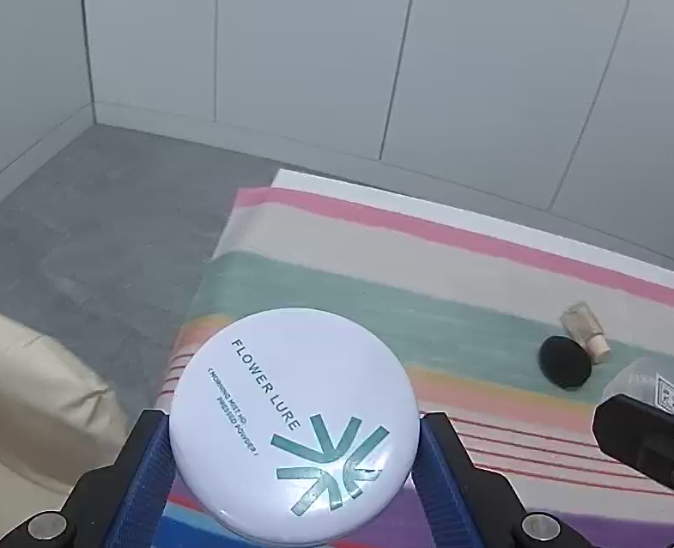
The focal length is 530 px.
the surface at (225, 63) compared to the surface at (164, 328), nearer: the surface at (164, 328)
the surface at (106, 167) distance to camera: 52.4 inches
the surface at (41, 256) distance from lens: 41.9 inches
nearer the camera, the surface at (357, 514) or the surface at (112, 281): the surface at (357, 514)
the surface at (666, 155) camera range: 43.4 inches
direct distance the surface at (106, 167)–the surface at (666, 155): 57.9 inches
